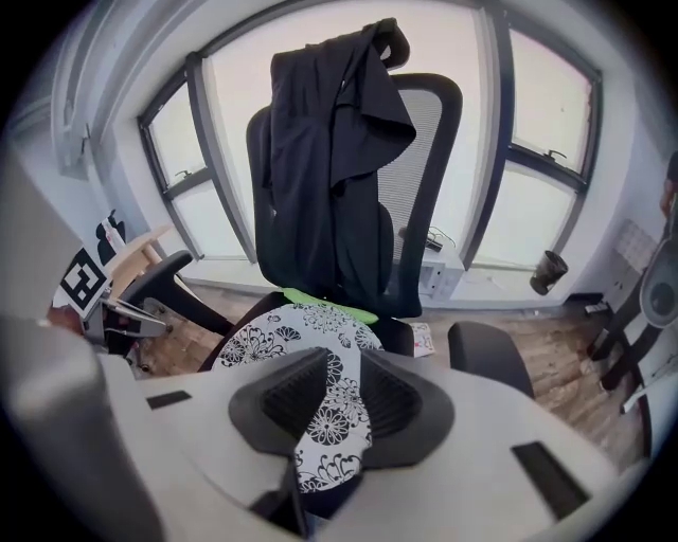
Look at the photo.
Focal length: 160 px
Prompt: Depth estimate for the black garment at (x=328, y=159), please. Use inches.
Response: roughly 10.3 inches

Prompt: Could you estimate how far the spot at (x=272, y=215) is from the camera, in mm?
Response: roughly 370 millimeters

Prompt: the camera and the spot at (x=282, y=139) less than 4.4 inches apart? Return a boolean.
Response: false

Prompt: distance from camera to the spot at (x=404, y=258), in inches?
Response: roughly 11.4 inches

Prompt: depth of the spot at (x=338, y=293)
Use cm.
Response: roughly 38.7 centimeters

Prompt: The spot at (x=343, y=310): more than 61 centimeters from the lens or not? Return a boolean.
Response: false

